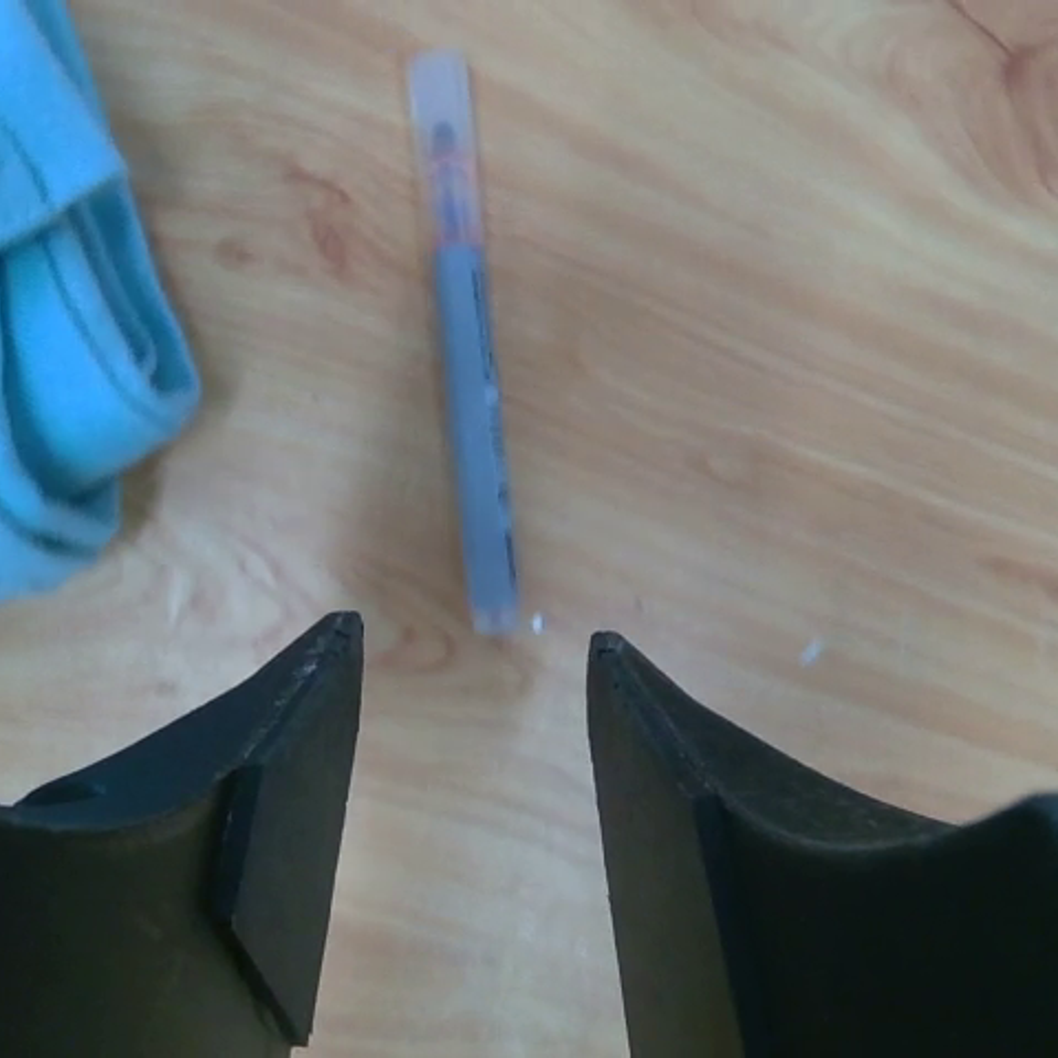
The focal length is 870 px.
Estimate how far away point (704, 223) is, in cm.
19.0
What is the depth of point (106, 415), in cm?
15.1
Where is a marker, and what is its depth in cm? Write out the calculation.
Pixel: (441, 98)
Edges: (435, 54), (503, 634)
Size in pixels = sqrt((503 - 435)**2 + (634 - 54)**2) = 584 px
Physical size ~ 12.6 cm
Depth = focal length * physical size / size in pixels = 870 * 12.6 / 584 = 18.8 cm
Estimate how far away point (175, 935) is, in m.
0.06
